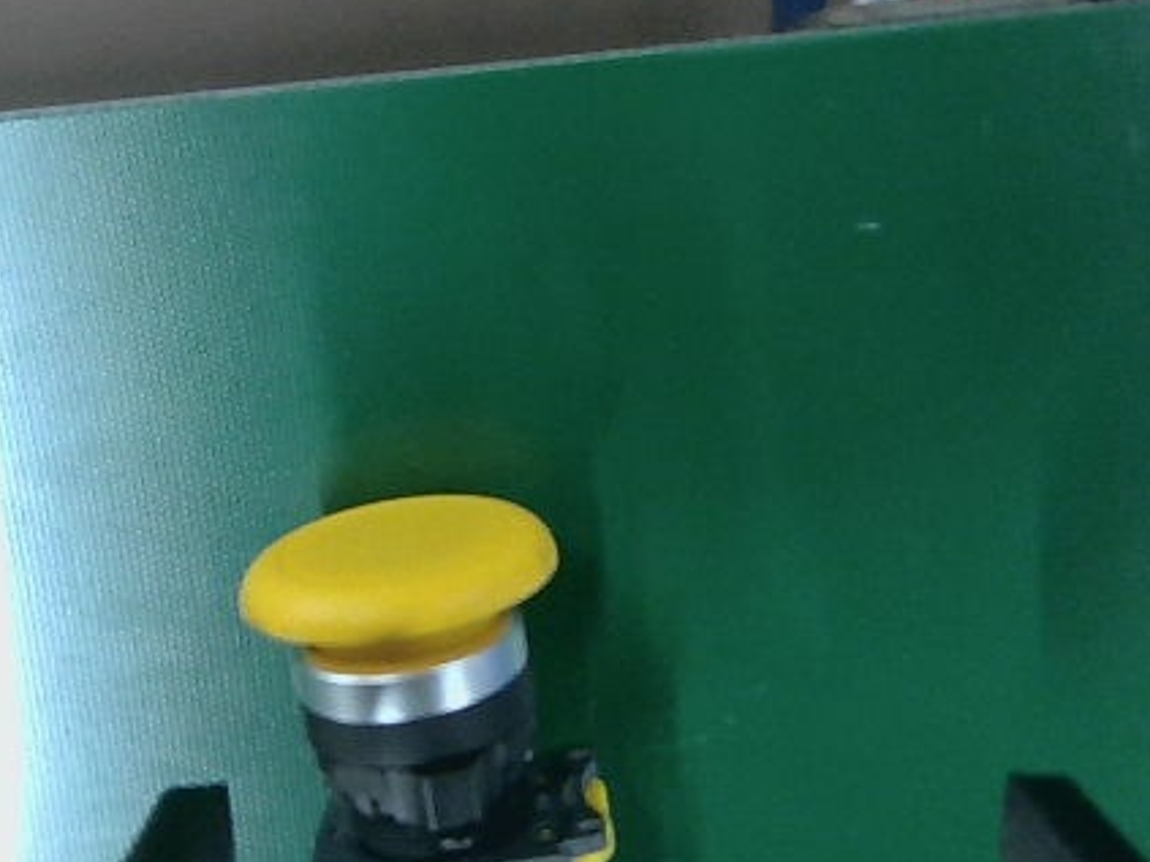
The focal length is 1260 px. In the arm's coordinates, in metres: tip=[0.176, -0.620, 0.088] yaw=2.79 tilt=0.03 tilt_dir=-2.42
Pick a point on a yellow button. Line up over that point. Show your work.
Yellow button: at (398, 583)
Where the gripper would land: (609, 808)
Gap right in the picture ≈ -0.025 m
Gap up in the picture ≈ 0.031 m
Picture right, in the arm's axes = (cos(yaw), sin(yaw)) = (cos(2.79), sin(2.79)) = (-0.939, 0.344)
Picture up, in the arm's axes = (-sin(yaw), cos(yaw)) = (-0.344, -0.939)
Move = gap right · picture right + gap up · picture up = -0.025 · (-0.939, 0.344) + 0.031 · (-0.344, -0.939) = (0.013, -0.038) m
Target = tip + move = (0.176, -0.620) + (0.013, -0.038) = (0.189, -0.658) m
Length of the move = √(0.013² + (-0.038)²) = 0.040 m
Already lined up (within 0.02 m)? 0.040 ≥ 0.02, so no
